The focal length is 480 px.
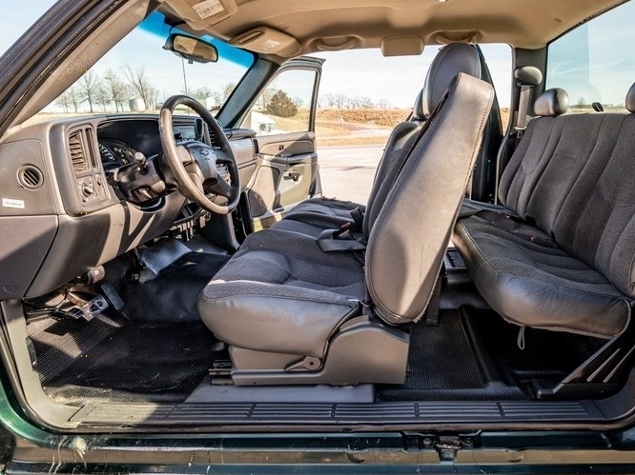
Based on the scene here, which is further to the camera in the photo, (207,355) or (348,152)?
(348,152)

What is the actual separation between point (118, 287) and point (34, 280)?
861 millimetres

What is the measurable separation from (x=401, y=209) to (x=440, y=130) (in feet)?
0.77

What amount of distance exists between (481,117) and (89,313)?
151 cm

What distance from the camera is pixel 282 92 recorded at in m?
3.36

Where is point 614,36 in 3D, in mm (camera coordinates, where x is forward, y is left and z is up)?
(2138, -1401, 950)

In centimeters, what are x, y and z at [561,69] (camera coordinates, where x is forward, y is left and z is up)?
(280, -149, 103)

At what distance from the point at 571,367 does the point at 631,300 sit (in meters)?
0.36

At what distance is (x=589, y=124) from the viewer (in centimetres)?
209

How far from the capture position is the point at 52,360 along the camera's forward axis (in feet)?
6.07

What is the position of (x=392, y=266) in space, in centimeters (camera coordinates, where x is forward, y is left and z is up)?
(130, -21, -8)

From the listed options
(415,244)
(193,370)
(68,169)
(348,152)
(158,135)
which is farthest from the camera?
(348,152)

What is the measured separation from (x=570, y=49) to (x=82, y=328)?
287 cm

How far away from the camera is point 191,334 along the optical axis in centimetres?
210

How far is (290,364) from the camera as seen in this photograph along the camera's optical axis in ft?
4.87

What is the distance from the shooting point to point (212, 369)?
1.62 metres

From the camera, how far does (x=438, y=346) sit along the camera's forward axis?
182cm

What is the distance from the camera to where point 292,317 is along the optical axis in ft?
4.58

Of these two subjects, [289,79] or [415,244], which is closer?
[415,244]

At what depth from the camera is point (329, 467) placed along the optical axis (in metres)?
1.28

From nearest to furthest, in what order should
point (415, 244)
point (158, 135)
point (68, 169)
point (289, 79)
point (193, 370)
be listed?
point (415, 244), point (68, 169), point (193, 370), point (158, 135), point (289, 79)

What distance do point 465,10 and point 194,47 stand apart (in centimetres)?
139

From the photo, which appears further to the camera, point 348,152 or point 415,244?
point 348,152
